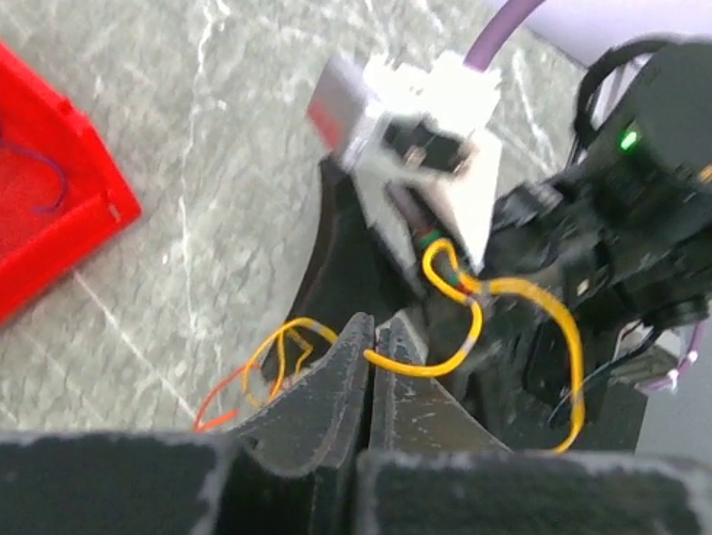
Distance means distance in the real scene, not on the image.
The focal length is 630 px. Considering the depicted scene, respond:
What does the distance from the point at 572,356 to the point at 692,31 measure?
35.8cm

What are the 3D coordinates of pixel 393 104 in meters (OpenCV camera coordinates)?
(0.012, -0.050, 0.191)

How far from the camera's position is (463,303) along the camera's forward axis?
0.705 ft

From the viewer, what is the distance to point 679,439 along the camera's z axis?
0.50 m

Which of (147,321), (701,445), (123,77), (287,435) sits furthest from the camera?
(701,445)

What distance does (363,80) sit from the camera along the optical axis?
0.653ft

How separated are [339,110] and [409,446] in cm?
14.9

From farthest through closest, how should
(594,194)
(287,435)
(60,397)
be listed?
(60,397) → (594,194) → (287,435)

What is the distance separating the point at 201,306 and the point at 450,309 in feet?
0.80

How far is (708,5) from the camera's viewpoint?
0.56 m

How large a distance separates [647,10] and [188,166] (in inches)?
18.16

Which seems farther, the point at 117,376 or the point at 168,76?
the point at 168,76

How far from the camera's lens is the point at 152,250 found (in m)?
0.43

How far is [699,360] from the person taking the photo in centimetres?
53.9

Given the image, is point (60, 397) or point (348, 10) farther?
point (348, 10)

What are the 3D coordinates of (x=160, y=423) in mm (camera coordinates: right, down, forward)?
(-118, 95, 395)

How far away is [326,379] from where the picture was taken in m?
0.10

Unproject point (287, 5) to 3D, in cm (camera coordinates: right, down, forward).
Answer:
(-5.7, -22.1, 53.0)

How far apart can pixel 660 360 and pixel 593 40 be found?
33.8 centimetres

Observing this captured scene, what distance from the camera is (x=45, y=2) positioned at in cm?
46.3

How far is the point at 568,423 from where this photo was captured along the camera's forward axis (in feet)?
1.57

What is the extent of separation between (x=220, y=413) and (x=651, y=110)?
31.3 centimetres
